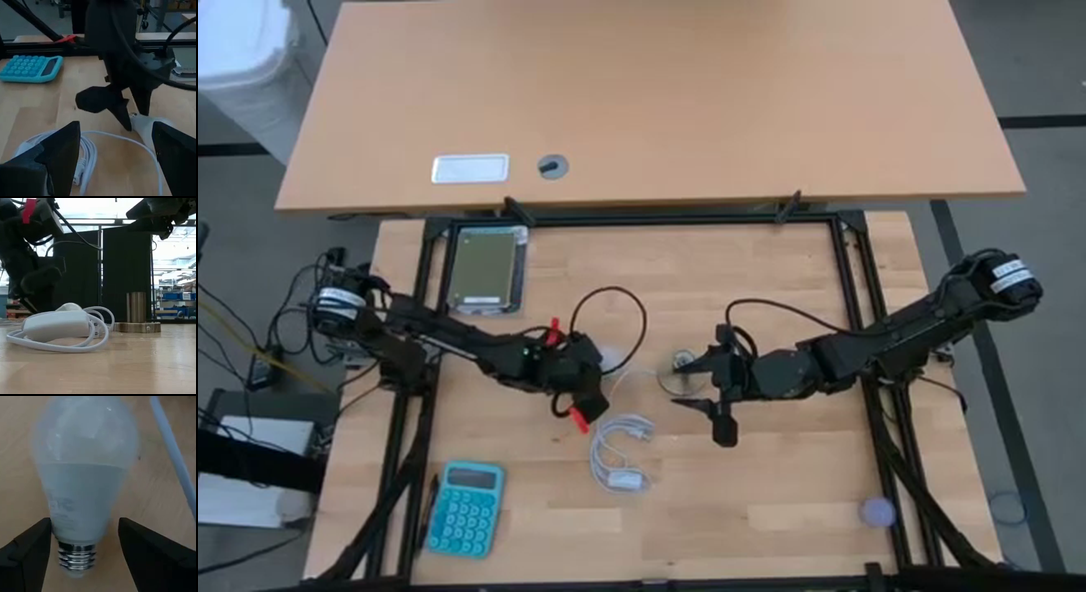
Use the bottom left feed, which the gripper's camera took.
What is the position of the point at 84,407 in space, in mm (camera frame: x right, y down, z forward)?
(-10, -63, 128)

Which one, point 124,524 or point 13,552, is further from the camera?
point 124,524

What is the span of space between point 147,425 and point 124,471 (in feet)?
0.156

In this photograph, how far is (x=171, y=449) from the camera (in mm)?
148

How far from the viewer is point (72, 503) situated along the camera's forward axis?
99 mm

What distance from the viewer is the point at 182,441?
0.495 ft

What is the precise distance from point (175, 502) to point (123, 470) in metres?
0.046

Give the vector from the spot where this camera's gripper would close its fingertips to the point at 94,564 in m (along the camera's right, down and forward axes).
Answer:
(0.006, 0.028, 0.011)

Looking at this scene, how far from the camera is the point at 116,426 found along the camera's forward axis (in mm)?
133

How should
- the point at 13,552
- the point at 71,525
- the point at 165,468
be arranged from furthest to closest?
the point at 165,468
the point at 71,525
the point at 13,552

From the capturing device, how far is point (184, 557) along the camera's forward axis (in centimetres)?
6.6

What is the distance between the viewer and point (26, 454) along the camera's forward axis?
12.5 centimetres

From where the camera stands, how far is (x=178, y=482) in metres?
0.143

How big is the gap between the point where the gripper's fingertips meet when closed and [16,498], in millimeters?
53

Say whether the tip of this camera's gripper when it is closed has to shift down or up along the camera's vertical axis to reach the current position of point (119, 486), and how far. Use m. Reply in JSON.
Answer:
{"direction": "up", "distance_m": 0.025}

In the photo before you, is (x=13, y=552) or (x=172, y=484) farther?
(x=172, y=484)

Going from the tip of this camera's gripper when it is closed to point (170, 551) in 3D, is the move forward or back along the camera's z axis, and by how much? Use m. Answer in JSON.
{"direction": "back", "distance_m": 0.040}

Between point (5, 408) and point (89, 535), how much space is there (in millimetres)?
117

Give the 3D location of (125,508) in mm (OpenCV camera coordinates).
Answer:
(19, 11, 132)

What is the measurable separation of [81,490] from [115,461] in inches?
1.53

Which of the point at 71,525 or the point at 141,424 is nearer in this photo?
the point at 71,525

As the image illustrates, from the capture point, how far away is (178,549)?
0.072m

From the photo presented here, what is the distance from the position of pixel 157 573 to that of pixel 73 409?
0.115 metres

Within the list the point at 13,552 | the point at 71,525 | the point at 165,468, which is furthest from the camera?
the point at 165,468

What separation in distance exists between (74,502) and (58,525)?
17mm

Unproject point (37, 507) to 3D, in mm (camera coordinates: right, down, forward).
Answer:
(-43, 9, 120)

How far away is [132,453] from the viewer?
0.139 meters
